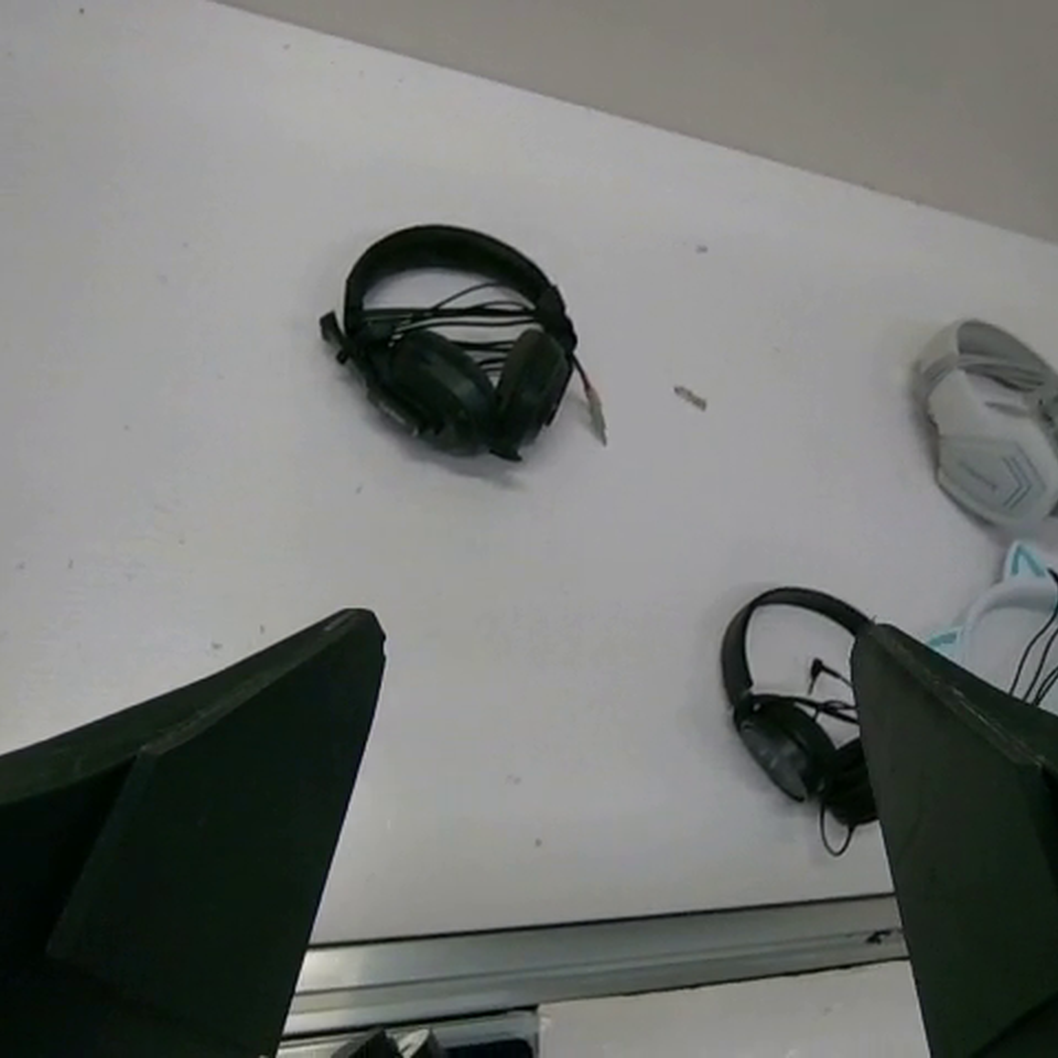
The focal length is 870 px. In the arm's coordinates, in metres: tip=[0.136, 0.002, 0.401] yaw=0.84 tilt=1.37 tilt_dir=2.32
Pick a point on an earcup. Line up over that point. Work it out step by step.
Earcup: at (532, 380)
Spot straight below the gripper: (358, 861)
Gap right in the picture ≈ 0.059 m
Gap up in the picture ≈ 0.294 m
Picture right, in the arm's axes = (cos(yaw), sin(yaw)) = (cos(0.84), sin(0.84)) = (0.667, 0.745)
Picture up, in the arm's axes = (-sin(yaw), cos(yaw)) = (-0.745, 0.667)
Move = gap right × picture right + gap up × picture up = 0.059 × (0.667, 0.745) + 0.294 × (-0.745, 0.667) = (-0.180, 0.240) m
Goal = tip + move = (0.136, 0.002) + (-0.180, 0.240) = (-0.044, 0.242) m
Length of the move = √((-0.180)² + 0.240²) = 0.300 m
Lined up already (within 0.02 m)? 0.300 ≥ 0.02, so no
